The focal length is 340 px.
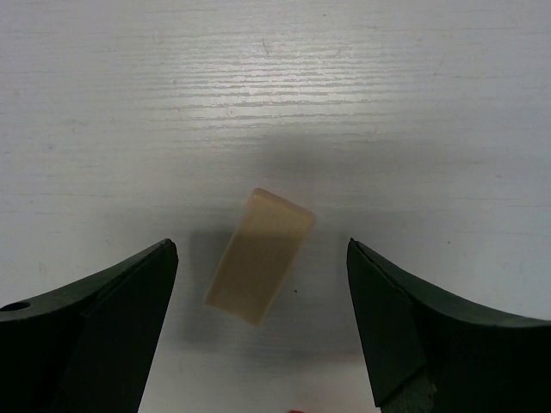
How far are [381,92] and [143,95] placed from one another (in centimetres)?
10.7

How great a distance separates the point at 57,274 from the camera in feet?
0.570

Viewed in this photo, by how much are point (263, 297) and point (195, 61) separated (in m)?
0.111

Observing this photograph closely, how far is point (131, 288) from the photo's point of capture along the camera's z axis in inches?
4.04

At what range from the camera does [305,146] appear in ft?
0.508

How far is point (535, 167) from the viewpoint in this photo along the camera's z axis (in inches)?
6.05

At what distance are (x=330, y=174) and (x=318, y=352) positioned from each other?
0.095 m

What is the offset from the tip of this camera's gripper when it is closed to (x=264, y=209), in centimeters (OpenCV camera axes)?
(0.1, -1.8, -0.1)

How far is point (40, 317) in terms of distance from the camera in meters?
0.065

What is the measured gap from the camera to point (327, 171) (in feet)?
0.516

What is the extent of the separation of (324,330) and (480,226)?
93 mm

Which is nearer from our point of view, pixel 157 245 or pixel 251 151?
pixel 157 245

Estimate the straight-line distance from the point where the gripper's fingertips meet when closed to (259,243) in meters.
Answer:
0.003

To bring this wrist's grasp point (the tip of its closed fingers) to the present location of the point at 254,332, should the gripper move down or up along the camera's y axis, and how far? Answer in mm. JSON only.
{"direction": "down", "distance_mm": 47}

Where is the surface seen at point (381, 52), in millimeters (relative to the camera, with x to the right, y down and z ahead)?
(46, -69, 145)

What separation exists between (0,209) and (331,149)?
0.166m

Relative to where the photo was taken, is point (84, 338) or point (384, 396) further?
point (384, 396)

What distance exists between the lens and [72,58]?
150 millimetres

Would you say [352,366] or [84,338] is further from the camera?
[352,366]

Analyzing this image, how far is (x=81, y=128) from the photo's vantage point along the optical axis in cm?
15.7

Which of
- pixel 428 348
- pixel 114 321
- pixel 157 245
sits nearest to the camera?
pixel 428 348

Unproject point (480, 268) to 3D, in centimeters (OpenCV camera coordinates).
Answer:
(10.1, 2.8, 16.5)

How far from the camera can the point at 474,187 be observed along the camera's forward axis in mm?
156

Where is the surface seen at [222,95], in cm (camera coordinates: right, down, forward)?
(-2.4, -5.2, 15.1)

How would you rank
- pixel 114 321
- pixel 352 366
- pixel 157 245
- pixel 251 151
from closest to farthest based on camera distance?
pixel 114 321, pixel 157 245, pixel 251 151, pixel 352 366

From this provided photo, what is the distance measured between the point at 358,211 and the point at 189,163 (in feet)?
0.272

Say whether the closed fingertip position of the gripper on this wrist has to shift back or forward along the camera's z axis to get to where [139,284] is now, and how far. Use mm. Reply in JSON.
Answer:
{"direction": "back", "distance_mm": 42}
